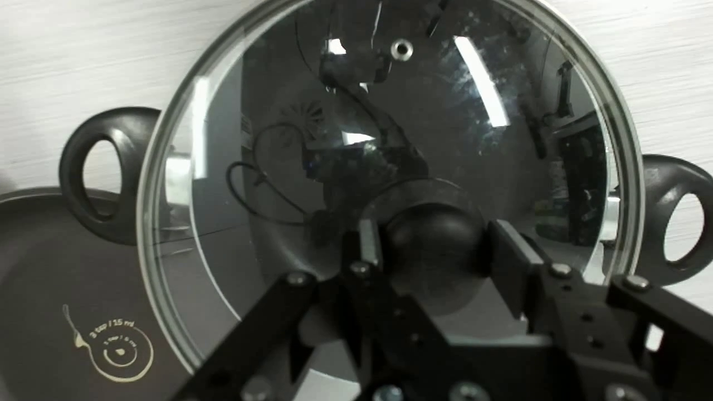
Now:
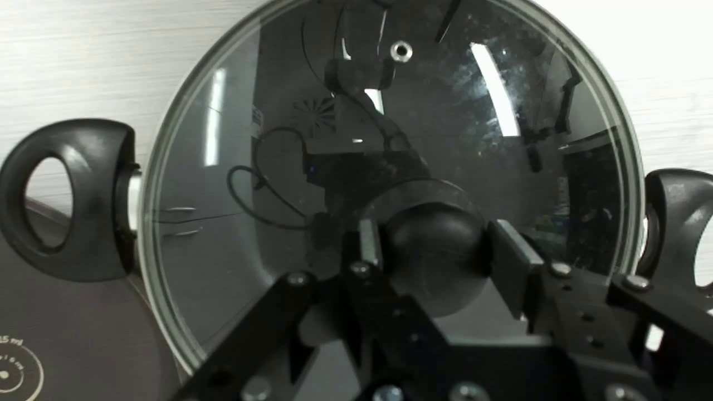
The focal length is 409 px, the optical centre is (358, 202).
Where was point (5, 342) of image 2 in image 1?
[120, 325]
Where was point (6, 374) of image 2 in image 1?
[123, 351]
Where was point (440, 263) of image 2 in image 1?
moved
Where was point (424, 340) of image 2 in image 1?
on the gripper
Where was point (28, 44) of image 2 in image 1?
[117, 67]
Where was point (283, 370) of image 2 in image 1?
on the gripper
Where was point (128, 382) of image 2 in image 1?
hidden
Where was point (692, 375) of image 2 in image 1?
on the gripper
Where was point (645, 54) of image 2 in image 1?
[680, 22]
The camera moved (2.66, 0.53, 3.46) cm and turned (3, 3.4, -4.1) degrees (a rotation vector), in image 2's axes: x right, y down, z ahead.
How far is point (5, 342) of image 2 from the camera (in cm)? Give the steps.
Match in image 1: (120, 325)
Lens distortion: small
With the camera's turn undone = (120, 325) rotated by (-3, -3.4, 4.1) degrees = (72, 335)
Shift in x = 72 - 5 = 67 px
Pixels from centre = 72 - 358 = -286 px
Depth = (focal length × move right - pixels from centre × move ahead) / shift = (409 × 2.66 - (-286) × 3.46) / 67 = (1087.94 - (-989.56)) / 67 = 2077.5 / 67 = 31.0 cm
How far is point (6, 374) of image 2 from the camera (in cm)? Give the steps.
Match in image 1: (123, 351)
Lens distortion: small
With the camera's turn undone = (123, 351) rotated by (-3, -3.4, 4.1) degrees = (73, 363)
Shift in x = 73 - 6 = 67 px
Pixels from centre = 73 - 358 = -285 px
Depth = (focal length × move right - pixels from centre × move ahead) / shift = (409 × 2.66 - (-285) × 3.46) / 67 = (1087.94 - (-986.1)) / 67 = 2074.04 / 67 = 31.0 cm
